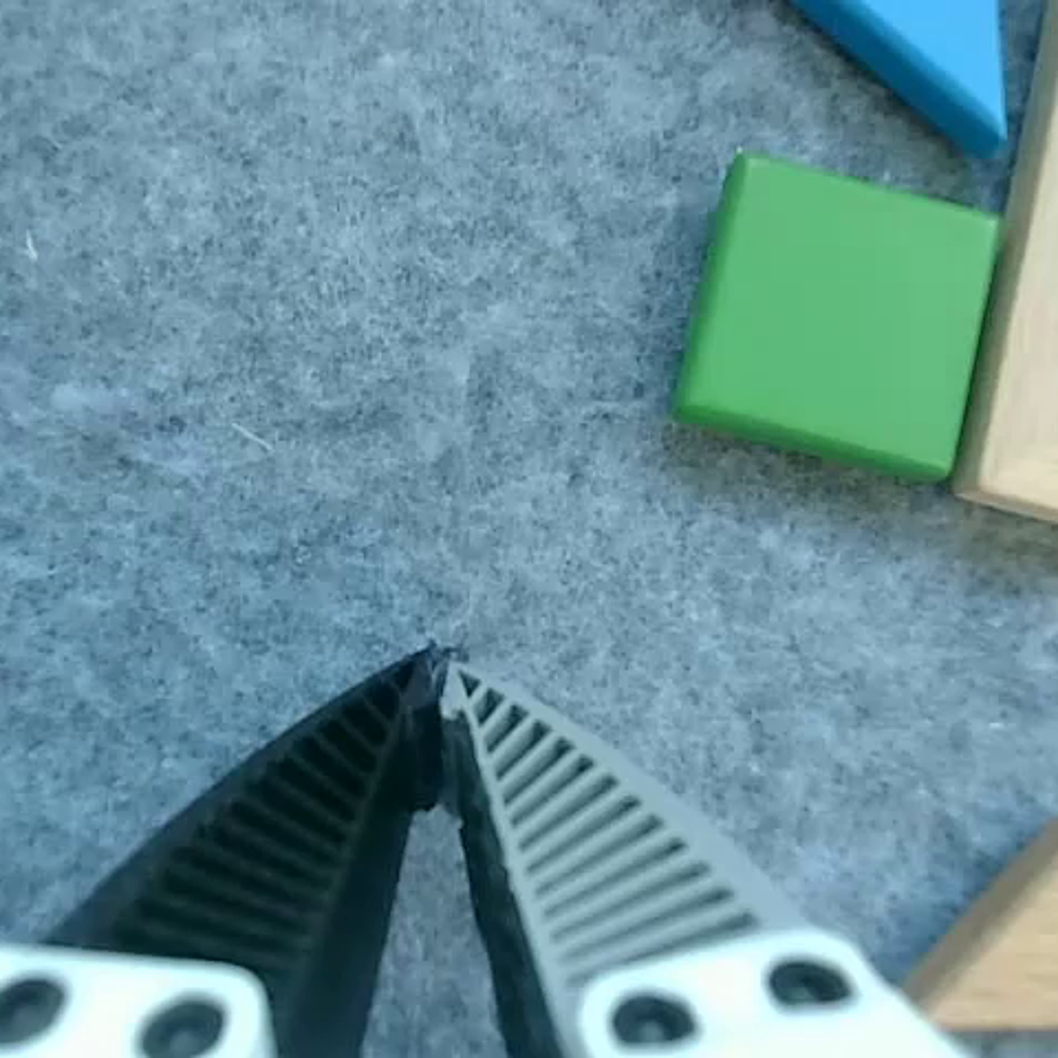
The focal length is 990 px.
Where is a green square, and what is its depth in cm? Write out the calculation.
Location: (838, 311)
Opposite edges: (697, 284), (976, 350)
Size in the image = √((976 - 697)² + (350 - 284)²) = 287 px
Actual size ≈ 3.6 cm
Distance from the camera = focal length × actual size / size in the image = 990 × 3.6 / 287 = 12.4 cm
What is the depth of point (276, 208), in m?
0.137
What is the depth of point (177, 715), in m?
0.132
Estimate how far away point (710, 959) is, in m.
0.072
